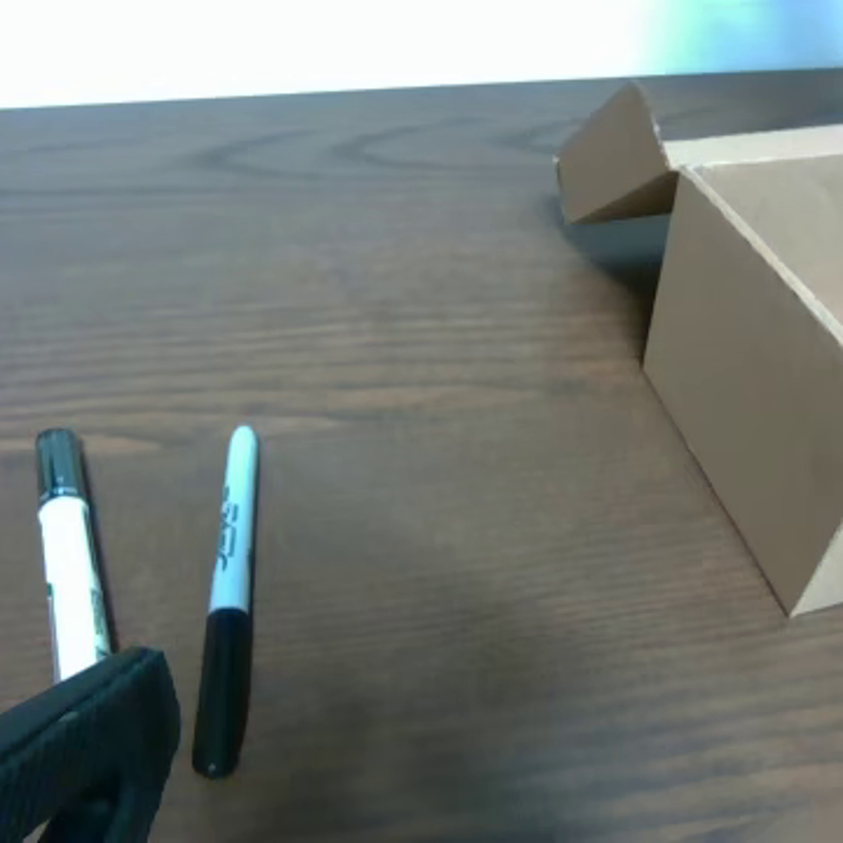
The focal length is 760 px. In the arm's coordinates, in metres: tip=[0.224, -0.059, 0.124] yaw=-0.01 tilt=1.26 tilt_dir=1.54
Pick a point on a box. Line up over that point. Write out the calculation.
Box: at (820, 446)
Spot straight below the gripper: below the picture
Offset right in the picture ≈ 0.096 m
Offset up in the picture ≈ 0.116 m
Picture right, in the arm's axes = (cos(yaw), sin(yaw)) = (cos(-0.01), sin(-0.01)) = (1.000, -0.010)
Picture up, in the arm's axes = (-sin(yaw), cos(yaw)) = (0.010, 1.000)
Move = offset right · picture right + offset up · picture up = 0.096 · (1.000, -0.010) + 0.116 · (0.010, 1.000) = (0.097, 0.115) m
Target = tip + move = (0.224, -0.059) + (0.097, 0.115) = (0.321, 0.056) m
Distance to move = √(0.097² + 0.115²) = 0.150 m
Lined up to begin with (within 0.02 m)? 0.150 ≥ 0.02, so no
